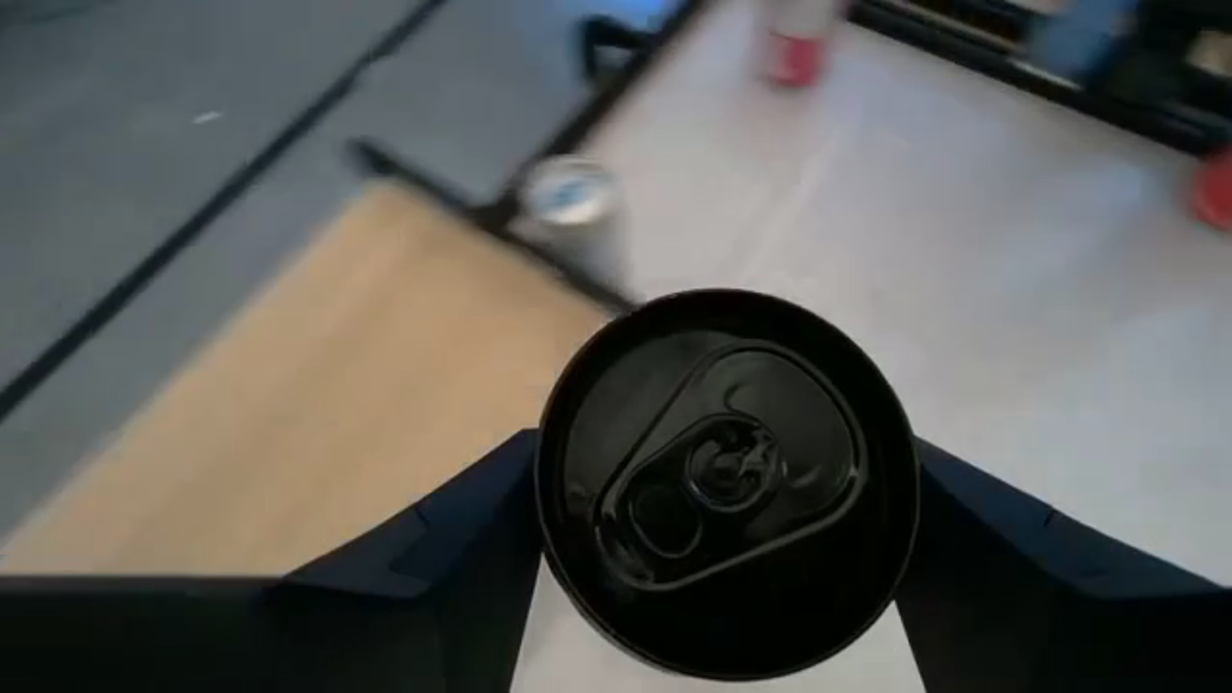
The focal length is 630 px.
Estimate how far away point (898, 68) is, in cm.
57.7
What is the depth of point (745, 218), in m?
0.523
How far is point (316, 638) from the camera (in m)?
0.047
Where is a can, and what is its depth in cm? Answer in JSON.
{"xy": [570, 199], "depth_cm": 37.2}
